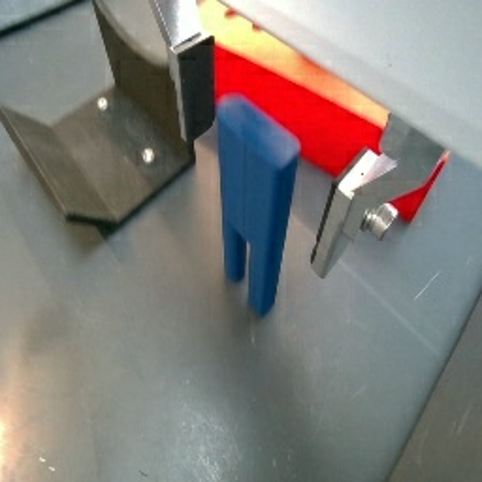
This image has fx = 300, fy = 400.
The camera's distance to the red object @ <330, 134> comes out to 227mm.
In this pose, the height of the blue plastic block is 101mm.
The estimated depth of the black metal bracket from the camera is 248mm.
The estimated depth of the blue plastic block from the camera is 117mm.
